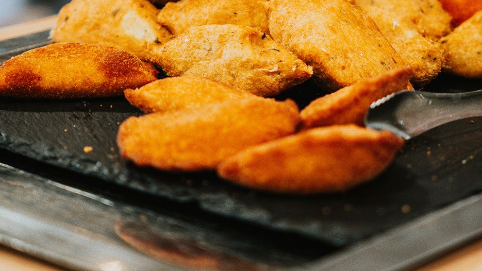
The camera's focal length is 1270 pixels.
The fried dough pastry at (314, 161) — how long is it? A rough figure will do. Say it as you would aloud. Eighty millimetres
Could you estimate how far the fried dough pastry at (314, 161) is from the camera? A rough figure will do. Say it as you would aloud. Five hundred forty-nine millimetres
